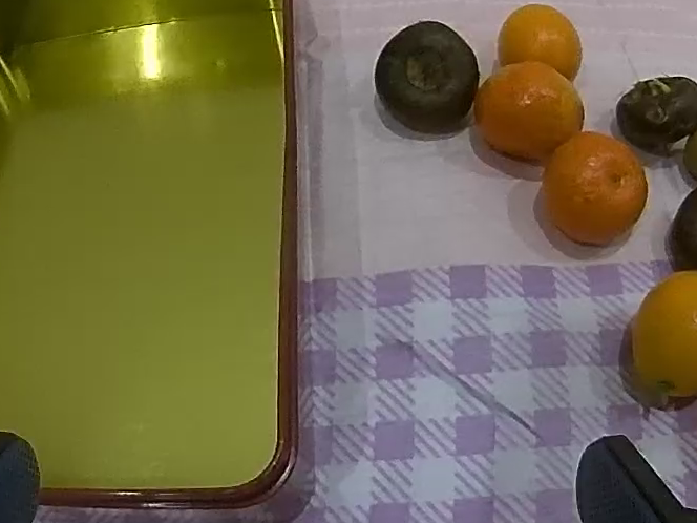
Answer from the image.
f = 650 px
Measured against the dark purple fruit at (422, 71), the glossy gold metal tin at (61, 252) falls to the left in the image.
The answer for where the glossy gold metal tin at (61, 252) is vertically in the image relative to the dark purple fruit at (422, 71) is down.
